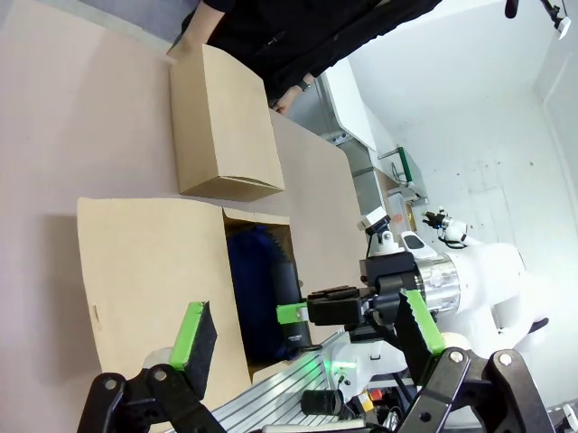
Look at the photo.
From where this photo was taken, how far away is pixel (x=38, y=102), in inches? Roughly is fine. Format: JSON -> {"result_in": 12}
Tell me the distance from the viewpoint to the closed carton seen at (x=227, y=126). In inches, please. Roughly is fine. Format: JSON -> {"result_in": 19}
How far into the scene is pixel (x=486, y=51), counting from the camera, in inches? Roughly is fine. Format: JSON -> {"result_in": 89}
